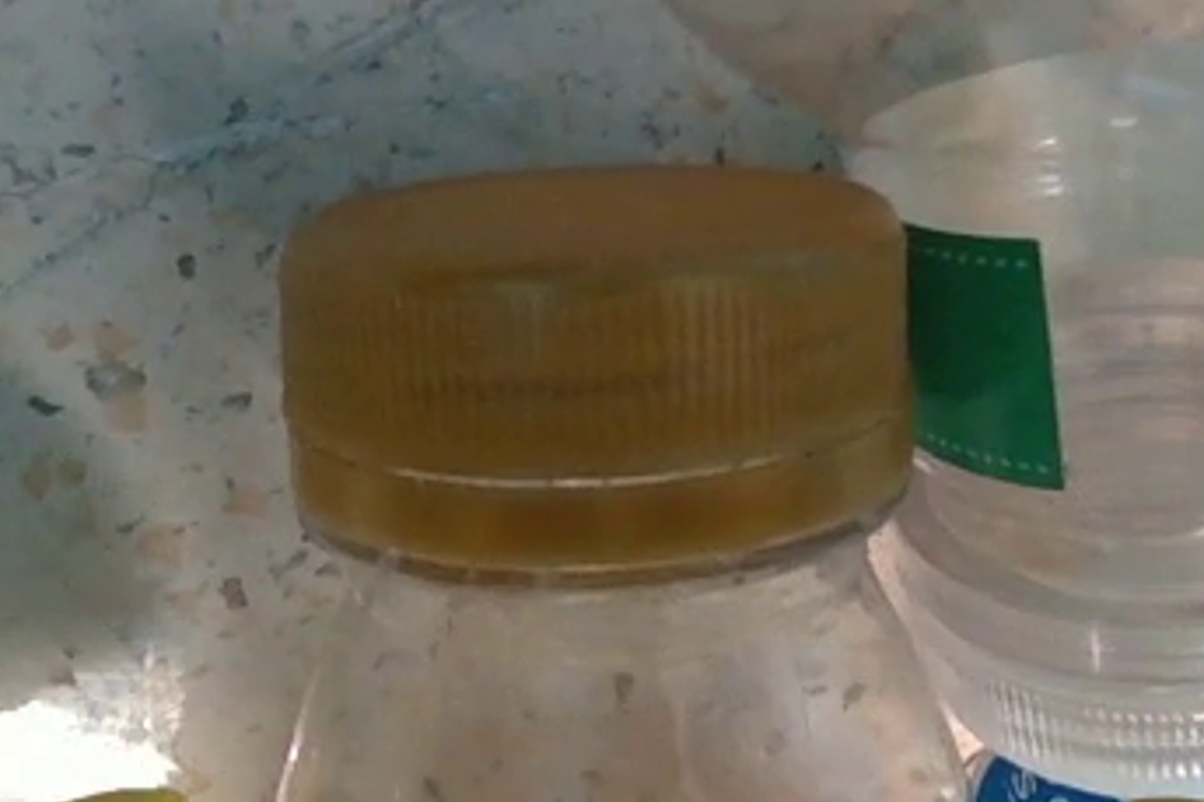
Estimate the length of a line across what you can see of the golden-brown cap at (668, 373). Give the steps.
Real size ≈ 3.8 cm
Endpoints: (285, 386), (908, 365)
Size in the image = √((908 − 285)² + (386 − 365)²) = 623 px
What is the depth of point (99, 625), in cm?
10.5
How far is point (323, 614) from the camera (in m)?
0.113
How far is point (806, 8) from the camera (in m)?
0.115
